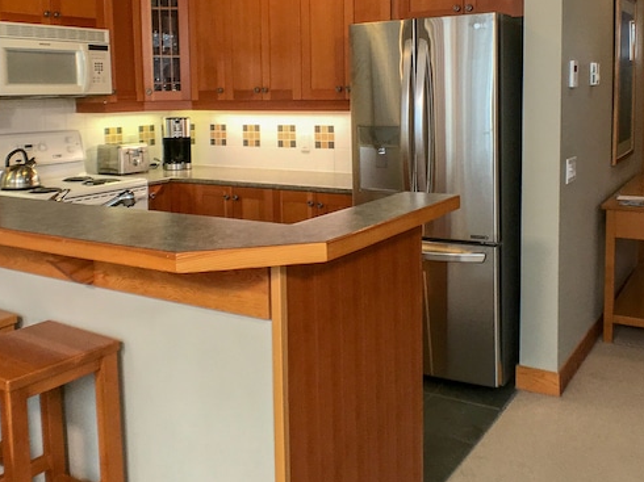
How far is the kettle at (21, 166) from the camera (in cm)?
390.8
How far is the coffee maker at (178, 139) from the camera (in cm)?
513.7
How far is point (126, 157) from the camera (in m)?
4.695
